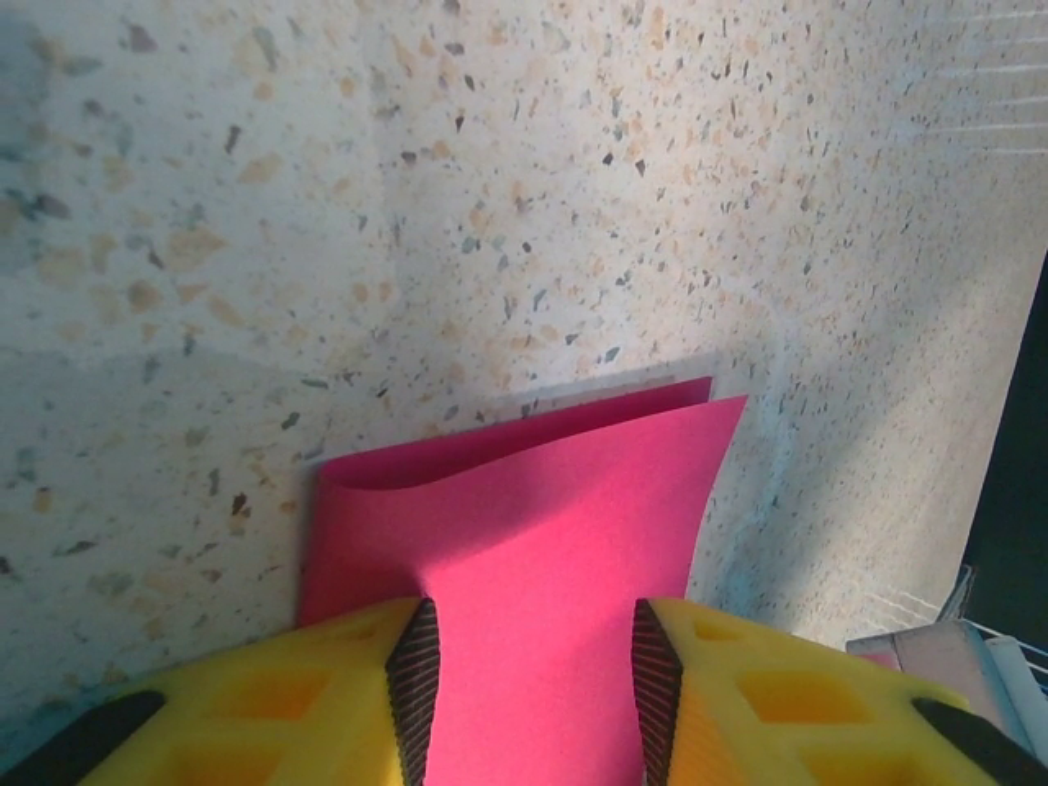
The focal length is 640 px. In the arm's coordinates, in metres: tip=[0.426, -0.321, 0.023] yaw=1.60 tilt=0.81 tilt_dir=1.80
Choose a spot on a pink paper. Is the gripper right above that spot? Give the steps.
Pink paper: pixel (533, 524)
Where the gripper would land: (484, 594)
Offset right in the image ~ 0.010 m
Offset up in the image ~ 0.009 m
Image right, in the arm's axes = (cos(yaw), sin(yaw)) = (cos(1.60), sin(1.60)) = (-0.029, 1.000)
Image up, in the arm's axes = (-sin(yaw), cos(yaw)) = (-1.000, -0.029)
Move = offset right * image right + offset up * image up = 0.010 * (-0.029, 1.000) + 0.009 * (-1.000, -0.029) = (-0.009, 0.010) m
Target = tip + move = (0.426, -0.321) + (-0.009, 0.010) = (0.417, -0.311) m
Distance to move = sqrt((-0.009)**2 + 0.010**2) = 0.013 m
Lined up (within 0.02 m)? 0.013 < 0.02, so yes
